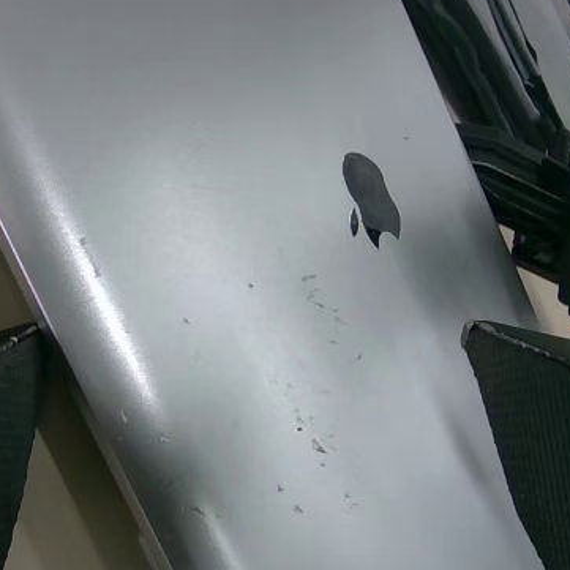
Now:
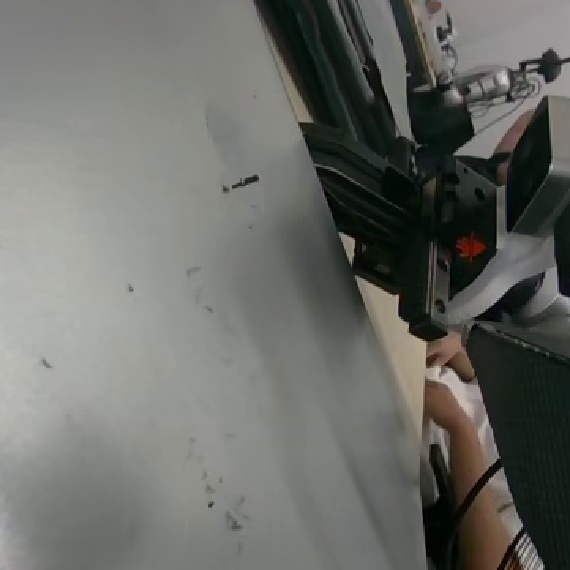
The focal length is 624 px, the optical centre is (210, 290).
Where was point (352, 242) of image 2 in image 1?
[511, 233]
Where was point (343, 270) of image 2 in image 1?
[504, 261]
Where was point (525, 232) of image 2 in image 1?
out of view
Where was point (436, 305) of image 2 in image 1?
out of view
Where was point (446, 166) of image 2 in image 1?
out of view
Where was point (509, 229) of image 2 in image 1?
out of view
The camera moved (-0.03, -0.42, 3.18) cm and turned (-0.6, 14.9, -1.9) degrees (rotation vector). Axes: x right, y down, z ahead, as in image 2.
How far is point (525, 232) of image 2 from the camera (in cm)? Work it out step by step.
Match in image 1: out of view, so can't triangulate
Depth ≈ 22.8 cm
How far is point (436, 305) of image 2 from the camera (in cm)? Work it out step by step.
Match in image 1: out of view, so can't triangulate
Depth ≈ 23.4 cm
